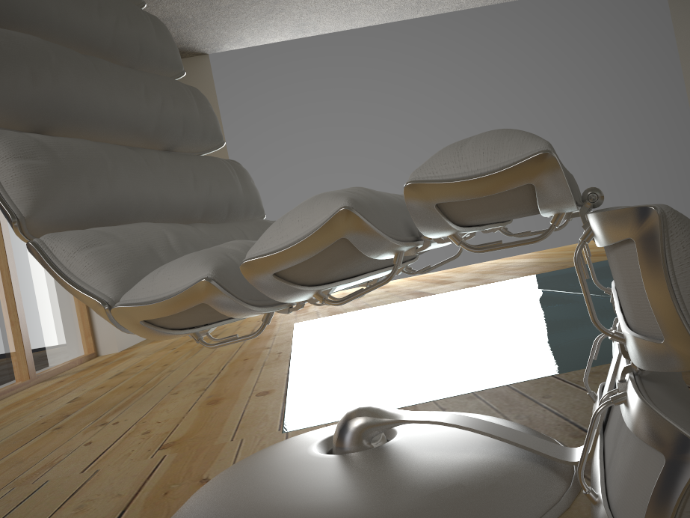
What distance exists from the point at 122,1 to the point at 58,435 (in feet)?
3.71

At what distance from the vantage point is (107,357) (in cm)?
389

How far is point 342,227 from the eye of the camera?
569 mm

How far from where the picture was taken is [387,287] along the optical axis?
5.43 meters

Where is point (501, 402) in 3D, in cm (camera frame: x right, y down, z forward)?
(28, 25, 118)

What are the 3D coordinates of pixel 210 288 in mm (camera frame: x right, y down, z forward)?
(-125, 27, 617)

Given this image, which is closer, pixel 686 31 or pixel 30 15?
pixel 30 15

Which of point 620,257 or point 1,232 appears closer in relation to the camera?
point 620,257

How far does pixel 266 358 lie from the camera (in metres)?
2.41

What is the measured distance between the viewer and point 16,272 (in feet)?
10.6

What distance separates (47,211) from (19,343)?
2.70 m

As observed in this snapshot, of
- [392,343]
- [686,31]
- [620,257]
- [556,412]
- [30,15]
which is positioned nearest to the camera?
[620,257]

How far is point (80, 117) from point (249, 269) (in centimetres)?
44

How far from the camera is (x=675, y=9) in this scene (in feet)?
21.6

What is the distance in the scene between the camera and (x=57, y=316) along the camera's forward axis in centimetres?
363

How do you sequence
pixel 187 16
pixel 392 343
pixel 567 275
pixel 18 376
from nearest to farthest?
1. pixel 392 343
2. pixel 18 376
3. pixel 567 275
4. pixel 187 16

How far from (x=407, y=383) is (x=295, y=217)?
0.97m

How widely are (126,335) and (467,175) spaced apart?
418cm

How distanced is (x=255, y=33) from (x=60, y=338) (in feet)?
11.4

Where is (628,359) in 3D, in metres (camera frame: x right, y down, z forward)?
(0.27, 0.09, 0.62)

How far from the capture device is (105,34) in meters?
1.03

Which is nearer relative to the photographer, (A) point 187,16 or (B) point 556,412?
(B) point 556,412

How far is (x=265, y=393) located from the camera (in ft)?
5.64
